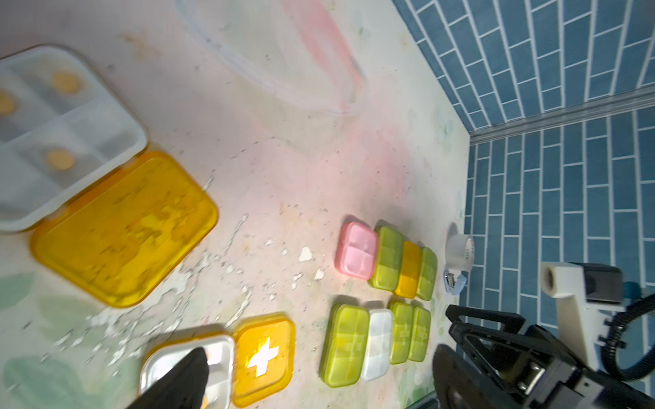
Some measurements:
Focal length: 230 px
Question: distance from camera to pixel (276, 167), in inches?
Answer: About 10.1 in.

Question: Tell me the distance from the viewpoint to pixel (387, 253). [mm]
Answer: About 371 mm.

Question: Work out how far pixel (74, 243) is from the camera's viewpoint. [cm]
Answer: About 15.1 cm.

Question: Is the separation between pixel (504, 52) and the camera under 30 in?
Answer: Yes.

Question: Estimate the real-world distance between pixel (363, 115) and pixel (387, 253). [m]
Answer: About 0.212 m.

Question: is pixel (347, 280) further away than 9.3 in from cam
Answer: Yes.

